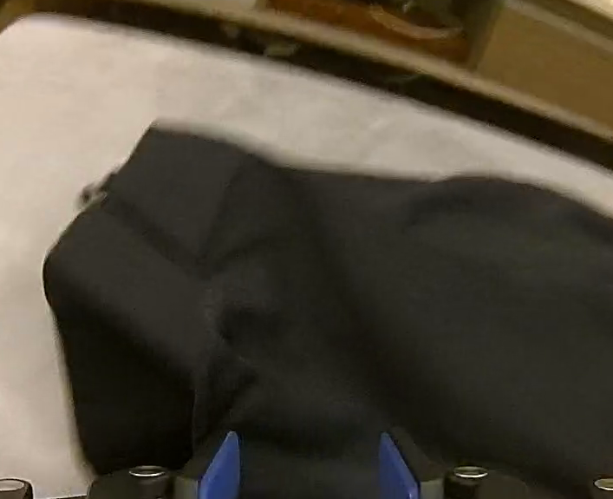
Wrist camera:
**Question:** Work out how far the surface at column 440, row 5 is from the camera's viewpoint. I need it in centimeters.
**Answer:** 158.8 cm

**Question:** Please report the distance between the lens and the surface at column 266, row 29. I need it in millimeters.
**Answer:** 1512 mm

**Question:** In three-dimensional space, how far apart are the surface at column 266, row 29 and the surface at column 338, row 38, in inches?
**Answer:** 8.4 in

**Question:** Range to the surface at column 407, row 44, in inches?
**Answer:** 56.7 in

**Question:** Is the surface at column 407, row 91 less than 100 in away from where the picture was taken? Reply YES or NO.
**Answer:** YES

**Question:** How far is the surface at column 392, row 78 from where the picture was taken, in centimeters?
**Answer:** 157.3 cm

